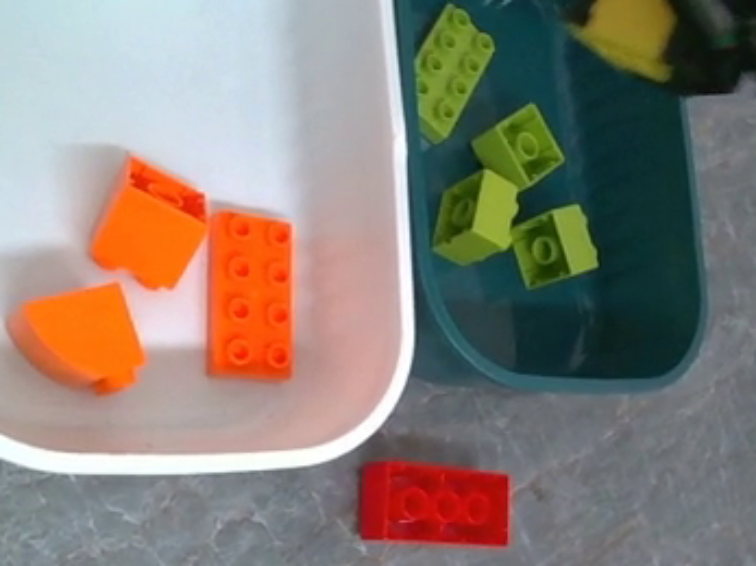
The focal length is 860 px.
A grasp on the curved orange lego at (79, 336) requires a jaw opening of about 0.035 meters.
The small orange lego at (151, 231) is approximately 0.032 meters in width.
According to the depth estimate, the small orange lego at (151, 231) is 0.296 meters from the camera.
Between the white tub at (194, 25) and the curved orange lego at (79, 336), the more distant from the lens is the white tub.
